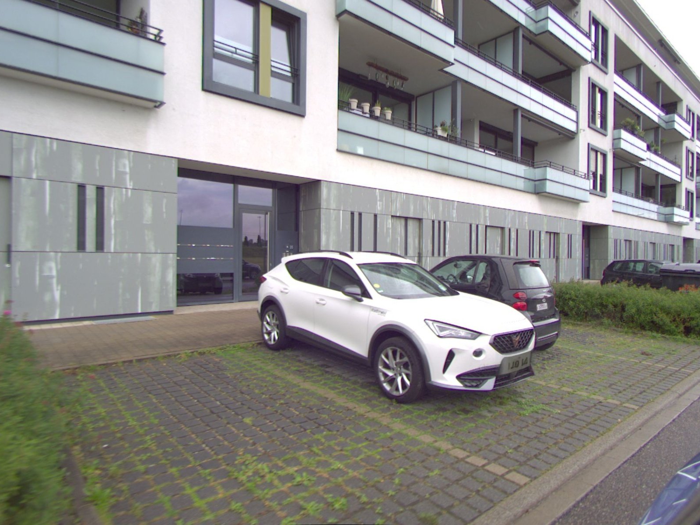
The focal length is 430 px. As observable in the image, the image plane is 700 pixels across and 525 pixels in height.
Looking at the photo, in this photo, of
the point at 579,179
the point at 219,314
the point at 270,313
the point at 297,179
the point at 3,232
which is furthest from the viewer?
the point at 579,179

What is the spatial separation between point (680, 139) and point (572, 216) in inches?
951

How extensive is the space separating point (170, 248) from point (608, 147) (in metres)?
25.9

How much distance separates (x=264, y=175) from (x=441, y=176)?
6.75 metres

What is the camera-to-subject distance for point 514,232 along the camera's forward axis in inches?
736

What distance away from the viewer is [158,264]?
9.07 m

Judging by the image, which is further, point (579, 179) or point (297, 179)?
point (579, 179)

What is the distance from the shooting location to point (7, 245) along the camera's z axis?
7496mm

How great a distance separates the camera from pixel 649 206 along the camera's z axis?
3100 centimetres

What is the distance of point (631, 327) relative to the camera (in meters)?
9.26

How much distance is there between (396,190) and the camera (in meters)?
13.8

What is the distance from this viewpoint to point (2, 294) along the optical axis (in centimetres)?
748

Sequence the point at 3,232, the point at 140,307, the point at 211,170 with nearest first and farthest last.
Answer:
1. the point at 3,232
2. the point at 140,307
3. the point at 211,170

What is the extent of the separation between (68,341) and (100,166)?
3487 mm

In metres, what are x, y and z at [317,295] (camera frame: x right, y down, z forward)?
(-0.44, 0.43, 5.87)

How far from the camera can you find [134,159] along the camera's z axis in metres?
8.73

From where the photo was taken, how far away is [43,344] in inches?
245

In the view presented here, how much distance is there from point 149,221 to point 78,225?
130 centimetres

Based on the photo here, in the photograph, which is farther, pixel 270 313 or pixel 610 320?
pixel 610 320

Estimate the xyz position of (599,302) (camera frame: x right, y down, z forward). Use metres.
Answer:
(5.73, 0.88, 10.10)

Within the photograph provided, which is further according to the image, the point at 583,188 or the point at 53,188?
the point at 583,188

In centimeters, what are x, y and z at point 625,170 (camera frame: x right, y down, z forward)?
(1976, -634, 3148)

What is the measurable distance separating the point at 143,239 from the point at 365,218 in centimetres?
629
